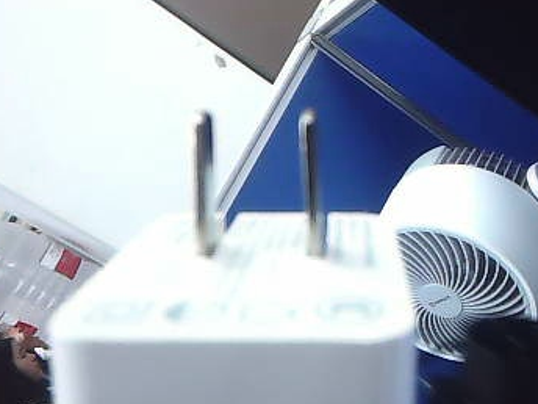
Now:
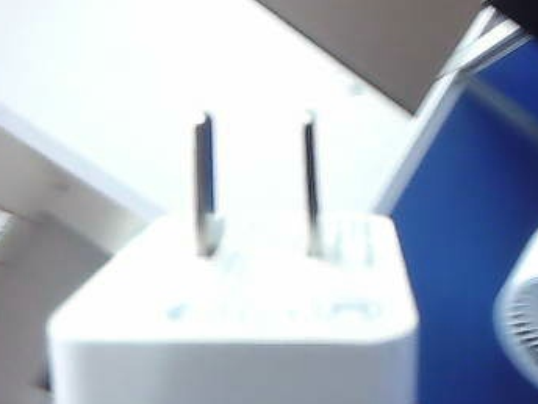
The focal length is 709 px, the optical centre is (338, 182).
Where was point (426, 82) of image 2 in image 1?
[290, 54]
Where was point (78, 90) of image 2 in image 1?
out of view
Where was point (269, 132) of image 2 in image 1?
[129, 107]
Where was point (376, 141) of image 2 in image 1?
[242, 114]
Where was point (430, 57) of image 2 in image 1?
[294, 29]
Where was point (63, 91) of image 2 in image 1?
out of view
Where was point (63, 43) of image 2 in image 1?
out of view
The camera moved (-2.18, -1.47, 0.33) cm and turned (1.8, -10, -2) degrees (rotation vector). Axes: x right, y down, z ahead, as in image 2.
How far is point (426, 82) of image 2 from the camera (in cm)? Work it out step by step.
Match in image 1: (290, 54)
Lens distortion: small
Corrected for the turn = (290, 54) rotated by (-1.8, 10, 2) degrees = (418, 77)
Shift in x = 418 - 426 = -8 px, too small to triangulate
Depth ~ 205.0 cm
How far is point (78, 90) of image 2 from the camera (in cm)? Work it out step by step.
Match in image 1: out of view, so can't triangulate
Depth ~ 183.3 cm
